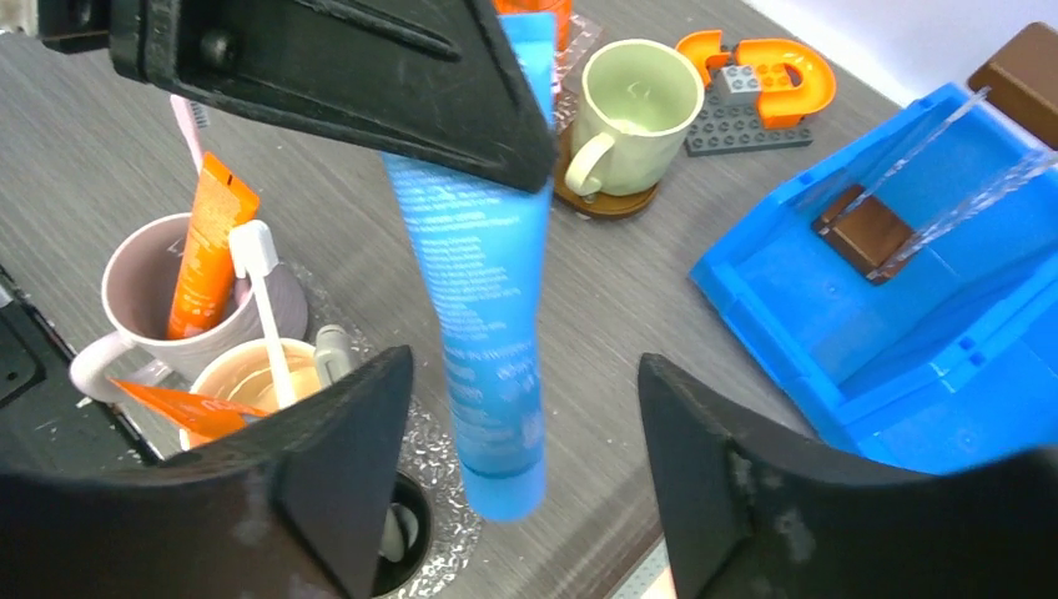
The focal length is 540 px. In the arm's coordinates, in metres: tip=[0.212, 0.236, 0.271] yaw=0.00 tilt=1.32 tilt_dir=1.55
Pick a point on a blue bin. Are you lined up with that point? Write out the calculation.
Blue bin: at (912, 361)
Going straight down, the gripper lands at: (520, 366)
Error right in the picture ≈ 0.266 m
Error up in the picture ≈ 0.065 m
Picture right, in the arm's axes = (cos(yaw), sin(yaw)) = (cos(0.00), sin(0.00)) = (1.000, 0.000)
Picture up, in the arm's axes = (-sin(yaw), cos(yaw)) = (0.000, 1.000)
Move = error right × picture right + error up × picture up = 0.266 × (1.000, 0.000) + 0.065 × (0.000, 1.000) = (0.266, 0.065) m
Goal = tip + move = (0.212, 0.236) + (0.266, 0.065) = (0.478, 0.301) m
Length of the move = √(0.266² + 0.065²) = 0.274 m
Lined up (within 0.02 m)? 0.274 ≥ 0.02, so no
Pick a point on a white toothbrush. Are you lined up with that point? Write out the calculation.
White toothbrush: at (255, 258)
Going straight down, the gripper lands at: (520, 366)
Error right in the picture ≈ -0.137 m
Error up in the picture ≈ 0.094 m
Picture right, in the arm's axes = (cos(yaw), sin(yaw)) = (cos(0.00), sin(0.00)) = (1.000, 0.000)
Picture up, in the arm's axes = (-sin(yaw), cos(yaw)) = (0.000, 1.000)
Move = error right × picture right + error up × picture up = -0.137 × (1.000, 0.000) + 0.094 × (0.000, 1.000) = (-0.137, 0.094) m
Goal = tip + move = (0.212, 0.236) + (-0.137, 0.094) = (0.075, 0.330) m
Length of the move = √((-0.137)² + 0.094²) = 0.166 m
Lined up (within 0.02 m)? 0.166 ≥ 0.02, so no
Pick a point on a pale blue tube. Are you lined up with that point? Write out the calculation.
Pale blue tube: at (475, 221)
Going straight down, the gripper lands at: (520, 366)
Error right in the picture ≈ -0.013 m
Error up in the picture ≈ 0.025 m
Picture right, in the arm's axes = (cos(yaw), sin(yaw)) = (cos(0.00), sin(0.00)) = (1.000, 0.000)
Picture up, in the arm's axes = (-sin(yaw), cos(yaw)) = (0.000, 1.000)
Move = error right × picture right + error up × picture up = -0.013 × (1.000, 0.000) + 0.025 × (0.000, 1.000) = (-0.013, 0.025) m
Goal = tip + move = (0.212, 0.236) + (-0.013, 0.025) = (0.199, 0.261) m
Length of the move = √((-0.013)² + 0.025²) = 0.028 m
Lined up (within 0.02 m)? 0.028 ≥ 0.02, so no
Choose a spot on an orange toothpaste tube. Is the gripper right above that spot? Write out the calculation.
Orange toothpaste tube: at (226, 206)
Going straight down, the gripper lands at: (520, 366)
Error right in the picture ≈ -0.163 m
Error up in the picture ≈ 0.129 m
Picture right, in the arm's axes = (cos(yaw), sin(yaw)) = (cos(0.00), sin(0.00)) = (1.000, 0.000)
Picture up, in the arm's axes = (-sin(yaw), cos(yaw)) = (0.000, 1.000)
Move = error right × picture right + error up × picture up = -0.163 × (1.000, 0.000) + 0.129 × (0.000, 1.000) = (-0.163, 0.129) m
Goal = tip + move = (0.212, 0.236) + (-0.163, 0.129) = (0.049, 0.365) m
Length of the move = √((-0.163)² + 0.129²) = 0.208 m
Lined up (within 0.02 m)? 0.208 ≥ 0.02, so no
